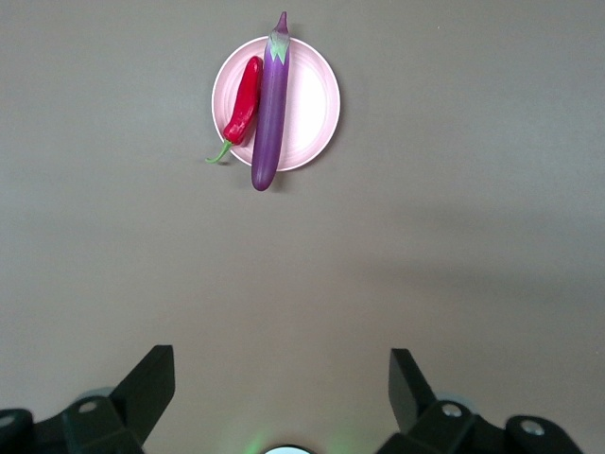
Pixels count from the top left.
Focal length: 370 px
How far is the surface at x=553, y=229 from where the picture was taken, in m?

0.569 metres.

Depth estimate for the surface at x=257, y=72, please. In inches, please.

21.0 inches.

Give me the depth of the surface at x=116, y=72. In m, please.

0.596 metres.

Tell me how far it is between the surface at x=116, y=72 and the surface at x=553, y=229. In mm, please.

744 millimetres.

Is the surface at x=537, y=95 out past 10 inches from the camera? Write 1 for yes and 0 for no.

1

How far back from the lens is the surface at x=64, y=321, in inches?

27.4 inches.

